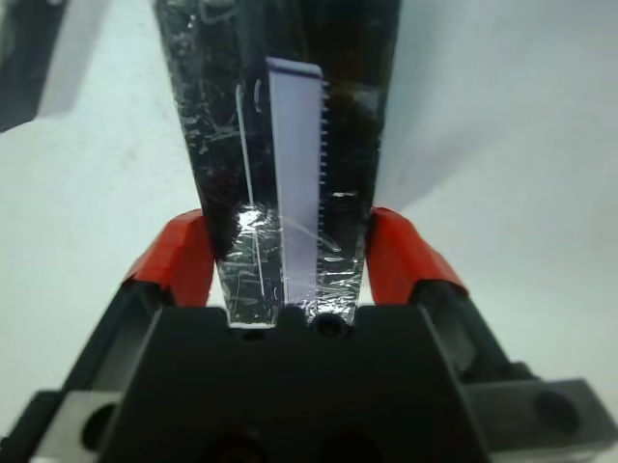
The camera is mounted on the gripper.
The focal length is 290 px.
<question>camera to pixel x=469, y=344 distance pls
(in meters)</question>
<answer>About 0.063 m from the camera.</answer>
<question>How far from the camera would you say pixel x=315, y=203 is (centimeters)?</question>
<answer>Roughly 9.5 cm from the viewpoint.</answer>
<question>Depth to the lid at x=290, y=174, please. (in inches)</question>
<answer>Looks like 3.5 in.</answer>
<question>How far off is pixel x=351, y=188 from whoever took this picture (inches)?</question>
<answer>Maybe 3.6 in.</answer>
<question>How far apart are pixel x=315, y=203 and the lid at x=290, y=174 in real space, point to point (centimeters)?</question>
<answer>It's about 1.3 cm.</answer>
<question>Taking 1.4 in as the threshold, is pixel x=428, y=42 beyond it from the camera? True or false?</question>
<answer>true</answer>
